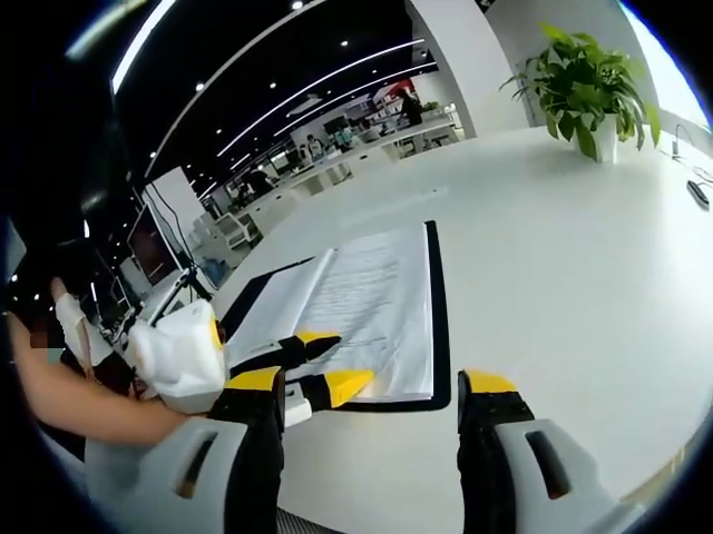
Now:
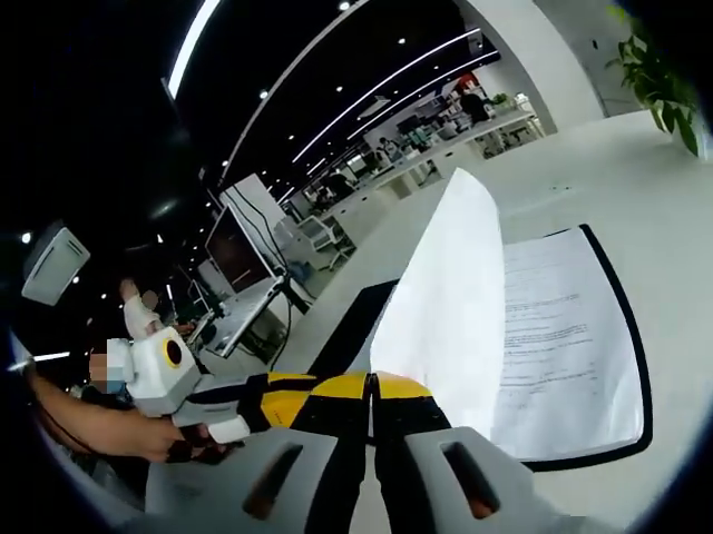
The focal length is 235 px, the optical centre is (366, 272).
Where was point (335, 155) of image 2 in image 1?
[260, 151]
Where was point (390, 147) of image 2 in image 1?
[314, 145]
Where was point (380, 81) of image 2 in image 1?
[315, 80]
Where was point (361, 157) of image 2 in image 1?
[285, 154]
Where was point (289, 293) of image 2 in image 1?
[196, 286]
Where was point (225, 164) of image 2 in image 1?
[153, 155]
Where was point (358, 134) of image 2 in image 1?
[285, 131]
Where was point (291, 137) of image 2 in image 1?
[219, 131]
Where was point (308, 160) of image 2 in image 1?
[232, 155]
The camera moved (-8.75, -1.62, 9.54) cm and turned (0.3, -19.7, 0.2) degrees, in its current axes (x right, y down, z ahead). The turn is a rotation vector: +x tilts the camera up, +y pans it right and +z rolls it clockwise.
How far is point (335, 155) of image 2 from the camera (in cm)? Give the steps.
Match in image 1: (260, 151)
Lens distortion: too large to triangulate
Depth ≈ 528.3 cm
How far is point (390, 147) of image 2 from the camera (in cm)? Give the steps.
Match in image 1: (314, 145)
Lens distortion: too large to triangulate
Depth ≈ 514.6 cm
